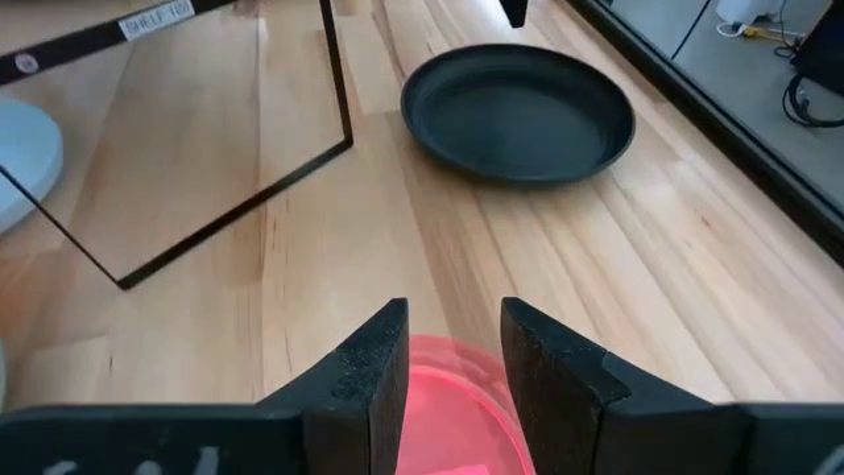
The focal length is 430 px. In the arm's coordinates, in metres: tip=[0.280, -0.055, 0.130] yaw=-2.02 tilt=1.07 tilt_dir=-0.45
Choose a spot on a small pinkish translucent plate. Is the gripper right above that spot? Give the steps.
Small pinkish translucent plate: pixel (462, 433)
Where the gripper would land: (439, 459)
Error right in the picture ≈ 0.012 m
Error up in the picture ≈ 0.012 m
Picture right, in the arm's axes = (cos(yaw), sin(yaw)) = (cos(-2.02), sin(-2.02)) = (-0.434, -0.901)
Picture up, in the arm's axes = (-sin(yaw), cos(yaw)) = (0.901, -0.434)
Move = error right × picture right + error up × picture up = 0.012 × (-0.434, -0.901) + 0.012 × (0.901, -0.434) = (0.006, -0.016) m
Goal = tip + move = (0.280, -0.055) + (0.006, -0.016) = (0.286, -0.071) m
Distance to move = √(0.006² + (-0.016)²) = 0.017 m
Lined up (within 0.02 m)? 0.017 < 0.02, so yes
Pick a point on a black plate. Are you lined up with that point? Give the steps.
Black plate: pixel (517, 114)
Where the gripper would land: (439, 459)
Error right in the picture ≈ 0.075 m
Error up in the picture ≈ 0.279 m
Picture right, in the arm's axes = (cos(yaw), sin(yaw)) = (cos(-2.02), sin(-2.02)) = (-0.434, -0.901)
Picture up, in the arm's axes = (-sin(yaw), cos(yaw)) = (0.901, -0.434)
Move = error right × picture right + error up × picture up = 0.075 × (-0.434, -0.901) + 0.279 × (0.901, -0.434) = (0.219, -0.189) m
Goal = tip + move = (0.280, -0.055) + (0.219, -0.189) = (0.499, -0.244) m
Distance to move = √(0.219² + (-0.189)²) = 0.289 m
Lined up (within 0.02 m)? 0.289 ≥ 0.02, so no
